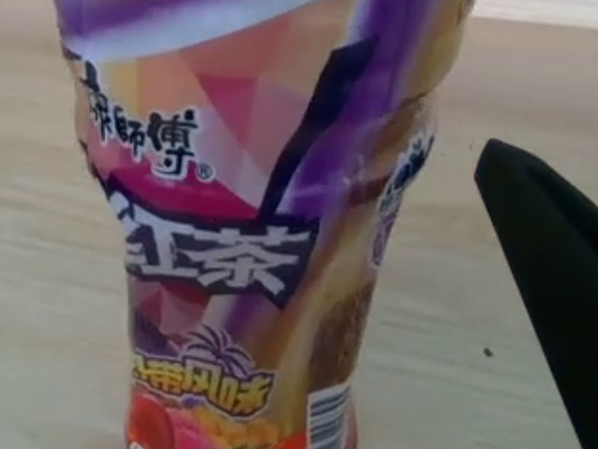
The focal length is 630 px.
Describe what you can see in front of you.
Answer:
A plastic bottle with a purple, pink and orange label printed with Chinese characters stands on a pale, wood-grained surface. Its top and bottom are cut off by the edges of the view. A black, tapered finger, probably part of my gripper, reaches in from the right.
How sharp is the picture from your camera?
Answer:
Somewhat soft and slightly blurry.
What is the true 3D distance from the spot at (23,157) to the bottle near (253,209)?
Answer:
253 millimeters.
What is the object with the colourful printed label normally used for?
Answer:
It is normally used for holding a drink.
